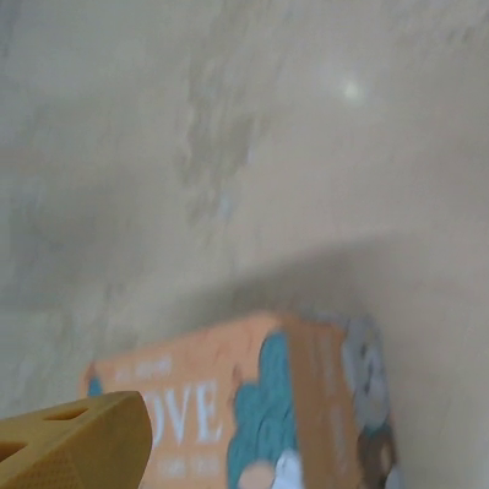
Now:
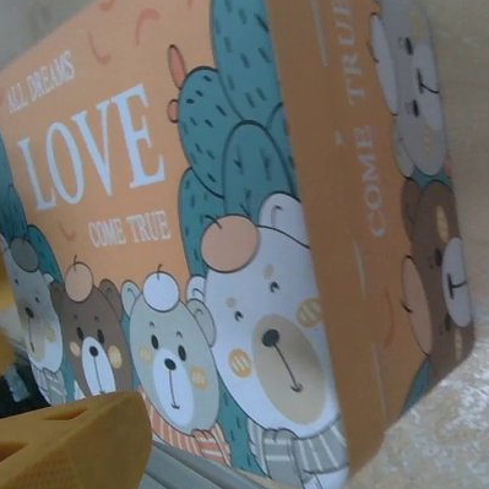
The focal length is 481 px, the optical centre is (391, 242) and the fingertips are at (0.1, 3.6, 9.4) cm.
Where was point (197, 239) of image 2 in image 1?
[236, 476]
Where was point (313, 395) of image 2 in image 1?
out of view
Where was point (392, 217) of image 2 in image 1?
[351, 460]
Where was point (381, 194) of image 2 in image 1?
[344, 446]
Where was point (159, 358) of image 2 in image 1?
out of view
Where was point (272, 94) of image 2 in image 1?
[288, 401]
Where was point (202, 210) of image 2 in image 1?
[242, 459]
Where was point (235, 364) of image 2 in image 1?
out of view
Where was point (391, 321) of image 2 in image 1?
out of view
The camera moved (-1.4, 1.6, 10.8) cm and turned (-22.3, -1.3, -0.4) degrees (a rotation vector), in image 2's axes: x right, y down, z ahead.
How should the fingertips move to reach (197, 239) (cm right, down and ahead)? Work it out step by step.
Same point in image 1: (236, 476)
Lens distortion: small
With the camera's turn undone = (236, 476) rotated by (22.3, 1.3, 0.4) degrees = (262, 271)
Disparity in x = 262 − 197 = 65 px
Pixels from centre = 262 − 391 = -129 px
Depth = (focal length × move right − pixels from centre × move ahead) ÷ disparity = (481 × (-1.4) − (-129) × 10.8) ÷ 65 = (-673.4 − (-1393.2)) ÷ 65 = 719.8 ÷ 65 = 11.1 cm
Right of the camera = (x − centre x) × depth ÷ focal length = (197 − 391) × 11.1 ÷ 481 = -4.5 cm
Down from the camera = (y − centre y) × depth ÷ focal length = (239 − 242) × 11.1 ÷ 481 = -0.1 cm
Offset = (right, down, depth) − fingertips = (-4.5, -0.1, 11.1) − (0.1, 3.6, 9.4) = (-4.6, -3.7, 1.7) cm
Between the fingers? no
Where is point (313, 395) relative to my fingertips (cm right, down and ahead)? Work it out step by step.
Same point in image 1: out of view, so can't triangulate
Depth ≈ 10.6 cm
Right of the camera = (x − centre x) × depth ÷ focal length = (313 − 391) × 10.6 ÷ 481 = -1.7 cm
Down from the camera = (y − centre y) × depth ÷ focal length = (395 − 242) × 10.6 ÷ 481 = 3.4 cm
Offset = (right, down, depth) − fingertips = (-1.7, 3.4, 10.6) − (0.1, 3.6, 9.4) = (-1.8, -0.2, 1.2) cm
Between the fingers? maybe
